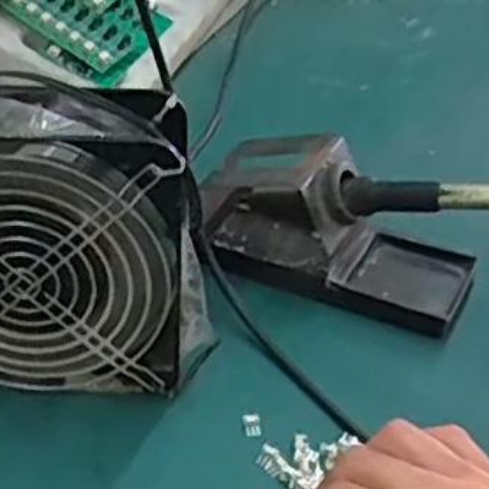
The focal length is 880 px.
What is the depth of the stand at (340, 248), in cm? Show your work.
Opposite edges: (202, 183), (473, 273)
Real size ~ 16.9 cm
Apparent size = sqrt((473 - 202)**2 + (273 - 183)**2) = 286 px
Depth = focal length * real size / apparent size = 880 * 16.9 / 286 = 52.0 cm
